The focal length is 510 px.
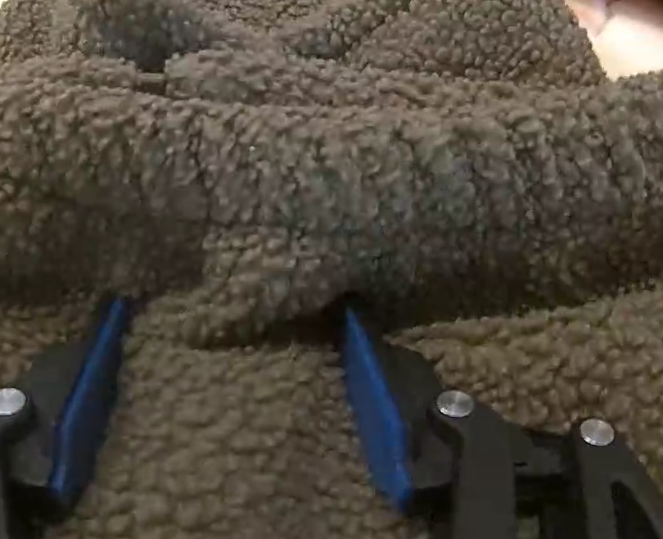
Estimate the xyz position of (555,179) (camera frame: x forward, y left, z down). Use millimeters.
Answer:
(98, -48, -17)

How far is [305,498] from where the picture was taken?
8.4 centimetres

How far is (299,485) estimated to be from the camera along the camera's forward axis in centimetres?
8.6

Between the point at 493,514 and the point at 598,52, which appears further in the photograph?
the point at 598,52

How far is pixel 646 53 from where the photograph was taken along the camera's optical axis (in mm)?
192

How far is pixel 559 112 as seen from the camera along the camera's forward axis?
0.324ft

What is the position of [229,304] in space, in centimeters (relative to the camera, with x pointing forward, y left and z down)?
(10.1, 2.0, 0.7)

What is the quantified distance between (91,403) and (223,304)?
0.034 metres

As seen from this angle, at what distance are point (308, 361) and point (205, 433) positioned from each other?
0.088 ft

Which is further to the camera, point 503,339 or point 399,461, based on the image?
point 503,339

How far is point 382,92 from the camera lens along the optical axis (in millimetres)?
115

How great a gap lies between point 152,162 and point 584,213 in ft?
0.302

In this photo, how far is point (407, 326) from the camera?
11.3 centimetres

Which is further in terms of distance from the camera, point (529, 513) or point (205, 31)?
point (205, 31)

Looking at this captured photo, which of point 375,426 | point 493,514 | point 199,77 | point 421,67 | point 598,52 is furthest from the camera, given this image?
point 598,52

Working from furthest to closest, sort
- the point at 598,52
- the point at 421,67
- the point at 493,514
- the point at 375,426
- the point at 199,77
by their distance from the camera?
1. the point at 598,52
2. the point at 421,67
3. the point at 199,77
4. the point at 375,426
5. the point at 493,514

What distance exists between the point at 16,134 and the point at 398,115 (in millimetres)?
79

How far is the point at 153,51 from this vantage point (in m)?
0.118

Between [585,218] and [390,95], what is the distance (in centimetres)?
5.4

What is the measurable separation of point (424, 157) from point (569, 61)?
0.070 meters

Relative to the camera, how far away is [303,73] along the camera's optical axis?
11.2 centimetres

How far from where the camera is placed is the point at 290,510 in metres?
0.082

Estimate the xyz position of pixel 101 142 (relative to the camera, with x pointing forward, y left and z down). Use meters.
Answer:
(0.089, 0.045, -0.024)
